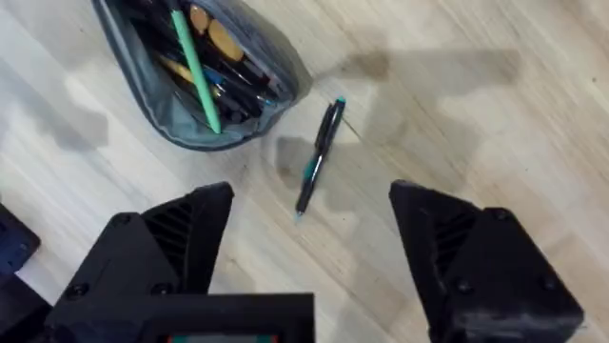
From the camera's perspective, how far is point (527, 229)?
362 mm

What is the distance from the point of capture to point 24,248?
0.429 meters

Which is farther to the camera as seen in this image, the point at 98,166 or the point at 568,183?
the point at 98,166

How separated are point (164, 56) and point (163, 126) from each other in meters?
0.081

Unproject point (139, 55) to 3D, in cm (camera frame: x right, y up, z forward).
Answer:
(-13.8, 9.0, 28.3)

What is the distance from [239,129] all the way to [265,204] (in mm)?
99

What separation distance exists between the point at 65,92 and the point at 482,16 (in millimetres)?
440

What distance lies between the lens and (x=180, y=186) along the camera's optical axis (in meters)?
0.398

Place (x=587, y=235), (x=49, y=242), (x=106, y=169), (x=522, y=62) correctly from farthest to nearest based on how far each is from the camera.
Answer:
(x=49, y=242) → (x=106, y=169) → (x=587, y=235) → (x=522, y=62)

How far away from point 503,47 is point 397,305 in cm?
29.3

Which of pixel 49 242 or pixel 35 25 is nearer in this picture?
pixel 35 25

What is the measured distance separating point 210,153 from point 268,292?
0.178 m

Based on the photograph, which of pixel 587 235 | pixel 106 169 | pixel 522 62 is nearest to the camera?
pixel 522 62

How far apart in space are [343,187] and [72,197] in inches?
12.75

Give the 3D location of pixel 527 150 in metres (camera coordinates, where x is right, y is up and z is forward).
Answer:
(0.216, 0.016, 0.343)

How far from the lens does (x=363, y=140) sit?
14.18 inches

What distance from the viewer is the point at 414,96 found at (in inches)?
13.53

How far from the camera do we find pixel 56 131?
1.311ft

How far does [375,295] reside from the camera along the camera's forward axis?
15.80 inches

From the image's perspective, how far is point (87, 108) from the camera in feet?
1.275

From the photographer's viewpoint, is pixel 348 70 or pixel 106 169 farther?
pixel 106 169

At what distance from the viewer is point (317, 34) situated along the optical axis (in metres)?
0.341

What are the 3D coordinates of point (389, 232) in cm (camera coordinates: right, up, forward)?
(8.9, -7.2, 38.1)
